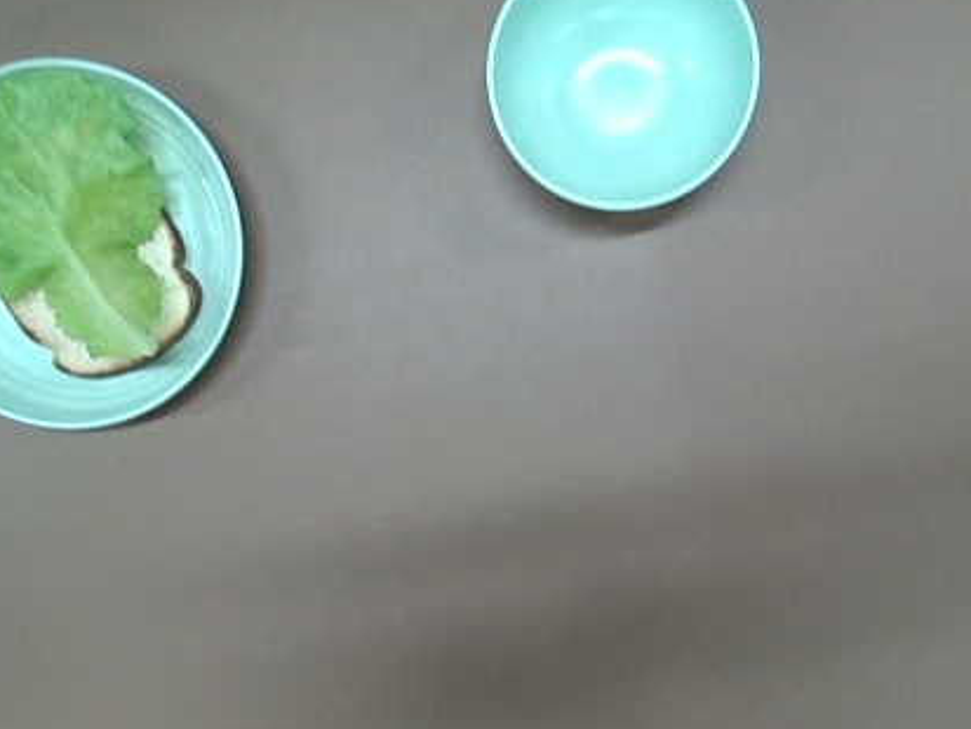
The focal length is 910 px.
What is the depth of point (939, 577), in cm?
52.3
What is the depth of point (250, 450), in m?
0.528
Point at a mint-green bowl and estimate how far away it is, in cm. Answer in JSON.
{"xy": [626, 43], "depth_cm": 48.2}
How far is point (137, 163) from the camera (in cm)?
48.2
